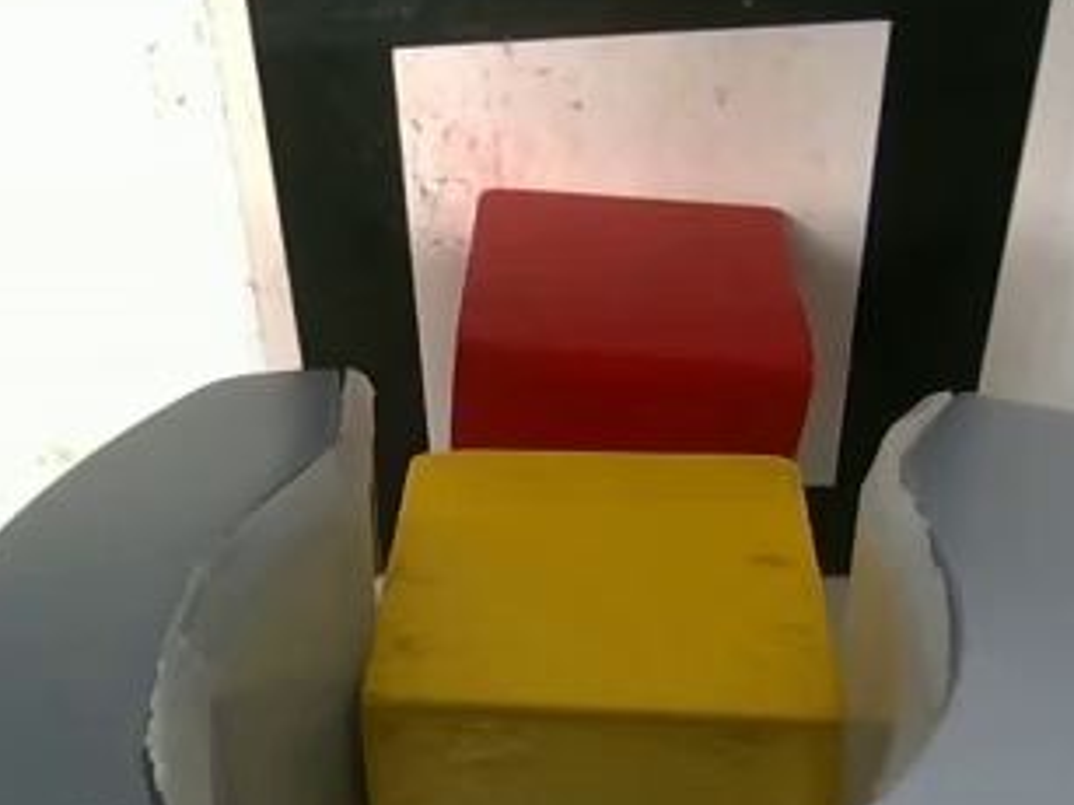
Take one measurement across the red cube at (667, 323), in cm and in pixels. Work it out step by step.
True size ≈ 4.0 cm
Edge pixels: (461, 318), (811, 327)
Size in pixels = sqrt((811 - 461)^2 + (327 - 318)^2) = 350 px
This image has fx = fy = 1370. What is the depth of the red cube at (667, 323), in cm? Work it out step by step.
Depth = focal length * true size / size in pixels = 1370 * 4.0 / 350 = 15.7 cm
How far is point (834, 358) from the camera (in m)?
0.195
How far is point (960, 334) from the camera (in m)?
0.189
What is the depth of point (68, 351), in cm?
21.1
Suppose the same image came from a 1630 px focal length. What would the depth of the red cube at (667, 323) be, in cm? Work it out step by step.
Depth = focal length * true size / size in pixels = 1630 * 4.0 / 350 = 18.6 cm
